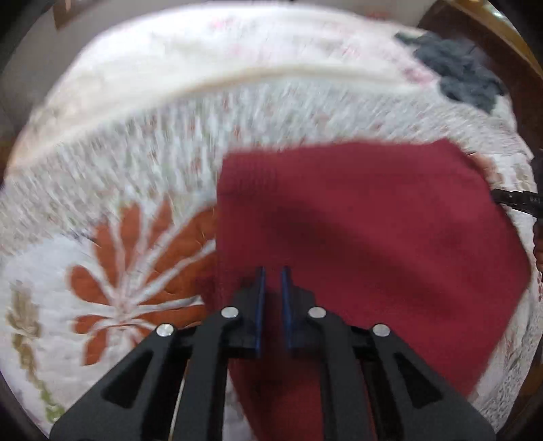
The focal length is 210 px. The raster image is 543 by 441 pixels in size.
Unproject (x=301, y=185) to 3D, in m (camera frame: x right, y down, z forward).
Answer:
(0.024, -0.032, 0.175)

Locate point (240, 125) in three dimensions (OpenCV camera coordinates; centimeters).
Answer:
(-3.5, -10.7, 20.8)

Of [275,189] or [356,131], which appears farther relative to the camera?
[356,131]

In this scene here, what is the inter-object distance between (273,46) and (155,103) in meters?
0.290

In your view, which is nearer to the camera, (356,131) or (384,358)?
(384,358)

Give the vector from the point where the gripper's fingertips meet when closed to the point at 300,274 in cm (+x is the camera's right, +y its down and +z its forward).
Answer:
(1.9, -0.1, 0.6)

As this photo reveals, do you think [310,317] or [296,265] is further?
[296,265]

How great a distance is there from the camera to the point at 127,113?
0.687ft

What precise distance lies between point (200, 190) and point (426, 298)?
0.211 metres

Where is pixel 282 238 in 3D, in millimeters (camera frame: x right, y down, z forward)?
(7, 11, 151)

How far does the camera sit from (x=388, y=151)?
0.712ft

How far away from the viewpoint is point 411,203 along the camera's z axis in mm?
179

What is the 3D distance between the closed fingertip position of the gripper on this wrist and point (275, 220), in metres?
0.047

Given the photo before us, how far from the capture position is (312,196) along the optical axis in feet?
0.556

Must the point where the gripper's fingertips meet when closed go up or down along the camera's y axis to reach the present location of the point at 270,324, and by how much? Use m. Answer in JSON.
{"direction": "down", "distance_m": 0.028}

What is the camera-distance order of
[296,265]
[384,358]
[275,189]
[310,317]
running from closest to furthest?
[384,358] < [310,317] < [296,265] < [275,189]

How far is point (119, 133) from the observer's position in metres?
0.191

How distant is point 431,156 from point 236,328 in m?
0.329

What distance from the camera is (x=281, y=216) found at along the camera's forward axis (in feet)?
0.524

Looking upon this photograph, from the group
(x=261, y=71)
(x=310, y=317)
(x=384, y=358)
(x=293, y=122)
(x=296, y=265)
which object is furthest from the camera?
(x=261, y=71)

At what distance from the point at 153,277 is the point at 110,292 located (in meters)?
0.043

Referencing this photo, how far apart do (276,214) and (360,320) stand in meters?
0.100

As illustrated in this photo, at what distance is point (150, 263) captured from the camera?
0.441 feet

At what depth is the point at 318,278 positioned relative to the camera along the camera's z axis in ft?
0.444

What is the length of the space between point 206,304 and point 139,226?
0.281 feet

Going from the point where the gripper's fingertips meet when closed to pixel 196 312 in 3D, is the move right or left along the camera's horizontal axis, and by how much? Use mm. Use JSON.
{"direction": "left", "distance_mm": 51}

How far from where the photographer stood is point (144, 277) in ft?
0.423
